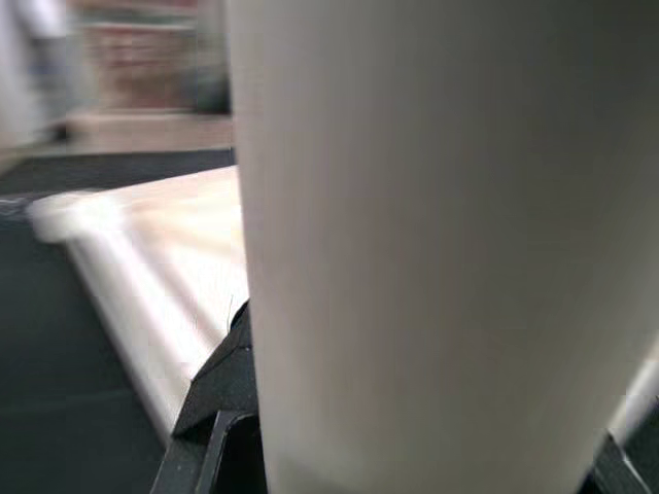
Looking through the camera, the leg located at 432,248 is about 5 cm away.
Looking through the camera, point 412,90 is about 4 cm away.
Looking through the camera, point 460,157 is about 4 cm away.
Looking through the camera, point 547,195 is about 5 cm away.
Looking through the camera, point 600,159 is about 4 cm away.
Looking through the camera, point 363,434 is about 6 cm away.
